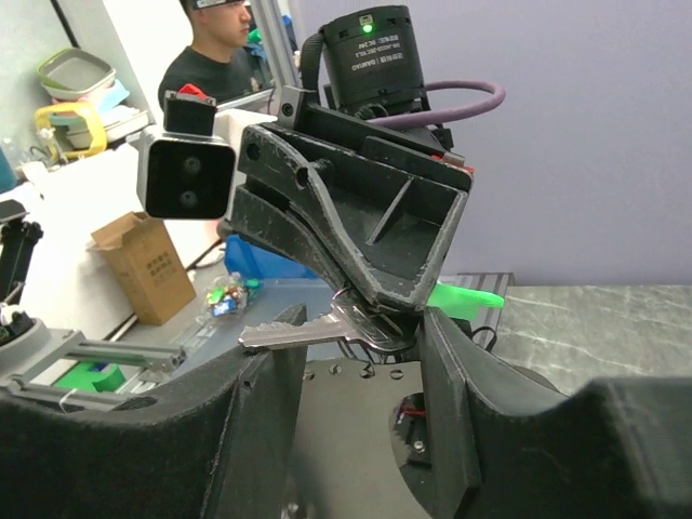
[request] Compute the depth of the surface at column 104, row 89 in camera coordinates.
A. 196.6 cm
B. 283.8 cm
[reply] B
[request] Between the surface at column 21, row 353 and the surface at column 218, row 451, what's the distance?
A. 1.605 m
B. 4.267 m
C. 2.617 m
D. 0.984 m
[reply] D
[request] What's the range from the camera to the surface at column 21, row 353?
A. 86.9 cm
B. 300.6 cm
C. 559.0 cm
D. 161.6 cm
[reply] A
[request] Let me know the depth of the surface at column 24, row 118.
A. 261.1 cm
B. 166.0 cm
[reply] A
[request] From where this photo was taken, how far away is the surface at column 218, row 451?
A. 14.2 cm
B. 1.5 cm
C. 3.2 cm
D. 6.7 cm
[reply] D
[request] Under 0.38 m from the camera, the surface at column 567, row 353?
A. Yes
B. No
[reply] B
